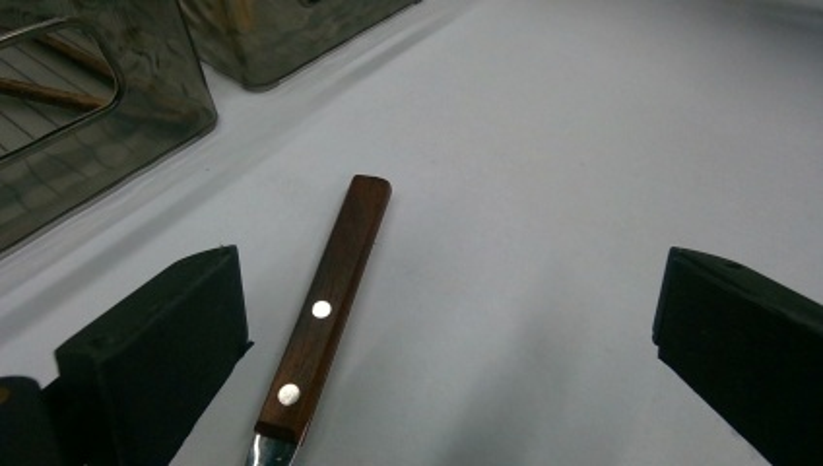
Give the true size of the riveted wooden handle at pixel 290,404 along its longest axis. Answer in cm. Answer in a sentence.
Physically, the riveted wooden handle at pixel 290,404 is about 9.5cm in length.
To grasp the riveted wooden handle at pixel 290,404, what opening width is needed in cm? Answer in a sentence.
A grasp on the riveted wooden handle at pixel 290,404 requires a jaw opening of about 1.4cm.
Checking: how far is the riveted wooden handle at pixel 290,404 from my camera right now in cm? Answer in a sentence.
The camera sees the riveted wooden handle at pixel 290,404 at a depth of 11.6cm.
